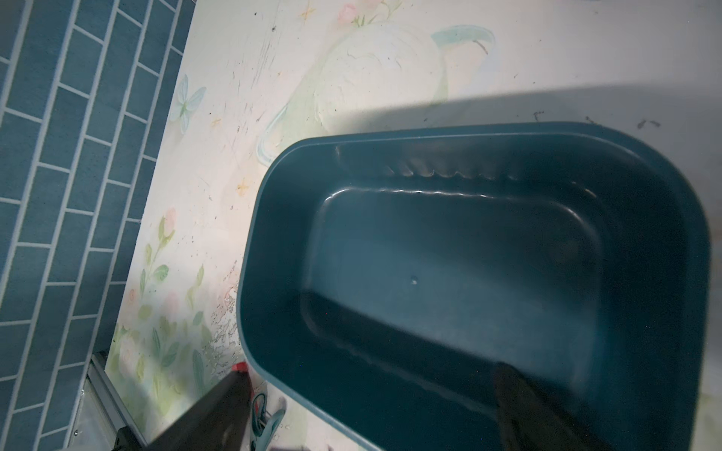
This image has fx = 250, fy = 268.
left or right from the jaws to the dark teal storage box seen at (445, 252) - Right.
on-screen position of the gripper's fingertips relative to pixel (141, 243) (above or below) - Below.
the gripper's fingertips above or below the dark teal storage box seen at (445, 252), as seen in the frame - Below.
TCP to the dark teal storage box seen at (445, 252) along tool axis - 10.4 cm.
